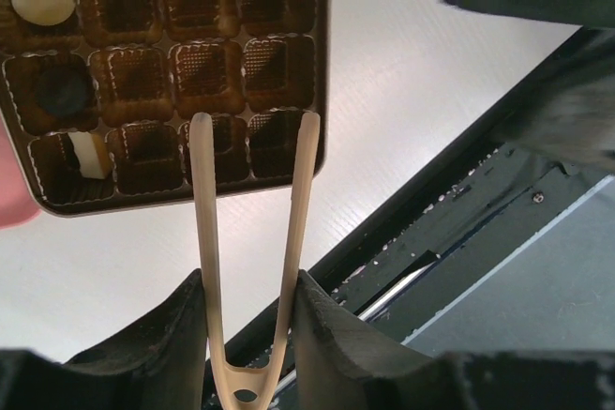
1 centimetre wide hole, the dark round chocolate pass or not
Yes or no?
=> no
In this picture, how far from the camera is the dark round chocolate? No need to be exact.
=> 24 centimetres
